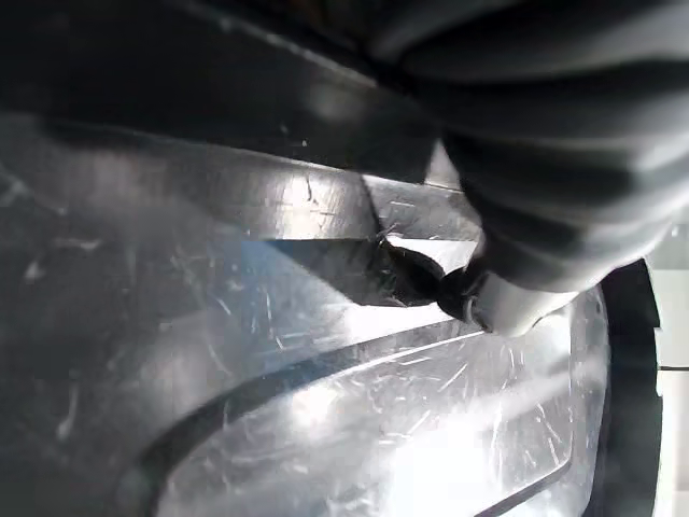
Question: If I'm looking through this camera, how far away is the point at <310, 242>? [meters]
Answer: 0.096

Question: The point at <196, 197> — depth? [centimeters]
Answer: 7.9

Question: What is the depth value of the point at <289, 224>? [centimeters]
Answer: 9.2

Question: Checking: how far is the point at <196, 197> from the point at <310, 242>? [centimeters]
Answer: 3.2

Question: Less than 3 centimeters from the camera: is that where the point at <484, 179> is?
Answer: no

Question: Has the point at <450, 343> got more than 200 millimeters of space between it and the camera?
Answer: no

